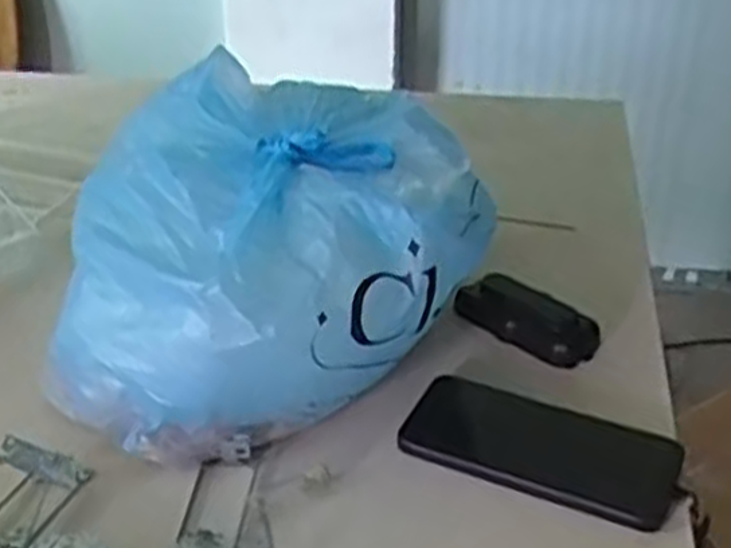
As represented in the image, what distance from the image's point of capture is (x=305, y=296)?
0.588 m

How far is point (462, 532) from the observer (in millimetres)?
581

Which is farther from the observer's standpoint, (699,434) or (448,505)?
(699,434)

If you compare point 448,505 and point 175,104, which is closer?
point 448,505

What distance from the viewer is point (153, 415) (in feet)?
2.026

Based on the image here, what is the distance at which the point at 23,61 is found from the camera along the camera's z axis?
1.965 metres

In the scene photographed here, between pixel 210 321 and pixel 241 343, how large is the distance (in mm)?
22

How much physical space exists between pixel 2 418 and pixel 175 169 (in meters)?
0.200

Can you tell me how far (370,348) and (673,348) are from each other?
1.481 meters

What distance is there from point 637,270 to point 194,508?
0.460 meters

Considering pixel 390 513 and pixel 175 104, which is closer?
pixel 390 513

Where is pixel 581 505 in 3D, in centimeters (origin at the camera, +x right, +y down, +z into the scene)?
(12.7, 13.6, 60.3)

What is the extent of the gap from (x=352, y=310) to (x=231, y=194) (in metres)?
0.117

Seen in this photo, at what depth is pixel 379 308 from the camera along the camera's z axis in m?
0.596

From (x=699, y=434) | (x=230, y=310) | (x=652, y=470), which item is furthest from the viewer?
(x=699, y=434)

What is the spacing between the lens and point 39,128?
43.98 inches

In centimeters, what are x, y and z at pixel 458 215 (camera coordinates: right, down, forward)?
(5.8, -3.6, 63.5)

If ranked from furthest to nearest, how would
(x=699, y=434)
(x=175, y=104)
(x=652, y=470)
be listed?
(x=699, y=434) → (x=175, y=104) → (x=652, y=470)

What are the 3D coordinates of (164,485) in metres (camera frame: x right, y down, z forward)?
(-0.125, 0.132, 0.631)

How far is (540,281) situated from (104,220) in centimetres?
42.9

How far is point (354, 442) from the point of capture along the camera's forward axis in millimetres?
646

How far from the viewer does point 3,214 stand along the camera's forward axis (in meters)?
0.804

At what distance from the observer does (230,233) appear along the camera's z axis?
0.616 metres
